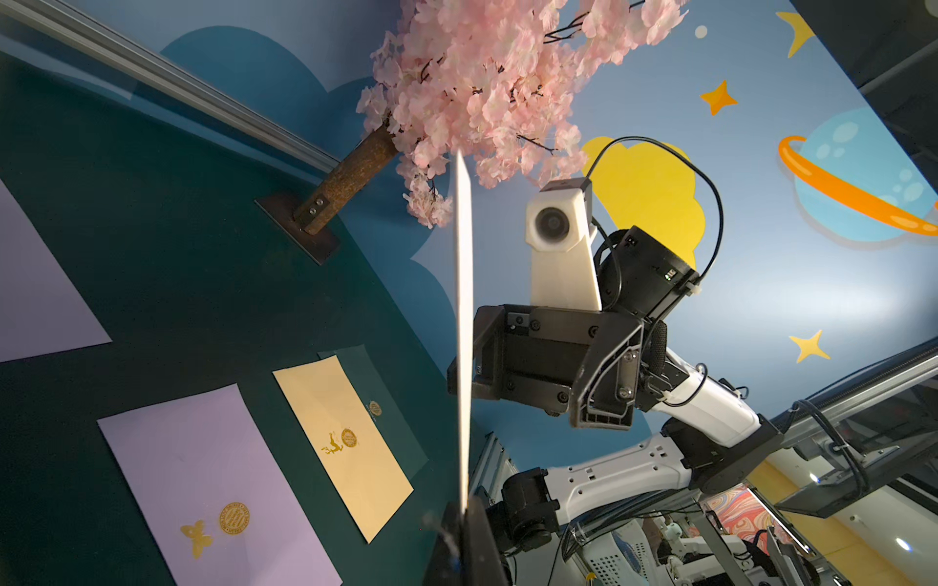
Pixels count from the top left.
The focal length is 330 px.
(1) Sorting the image centre and the round gold seal at pixel (236, 515) by x descending, which comes first, the object or the centre?
Solution: the centre
(2) Advising a photographer using on-camera flash on two matching objects: which risks being overexposed, the round gold seal at pixel (236, 515) or the cream envelope at pixel (369, 481)?
Solution: the round gold seal
(3) Between the metal base plate at pixel (281, 202) and the image centre, which has the larger pixel x-coordinate, the centre or the object?
Solution: the centre
